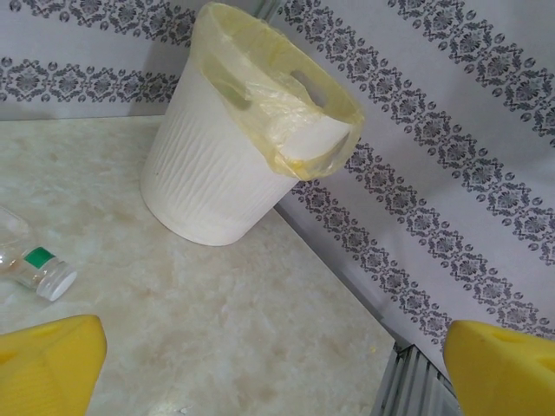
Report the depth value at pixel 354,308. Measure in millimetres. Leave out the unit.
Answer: 700
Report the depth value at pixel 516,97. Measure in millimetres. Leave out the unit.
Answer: 543
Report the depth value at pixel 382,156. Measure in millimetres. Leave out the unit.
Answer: 673
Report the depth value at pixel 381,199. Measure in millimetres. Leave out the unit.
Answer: 696
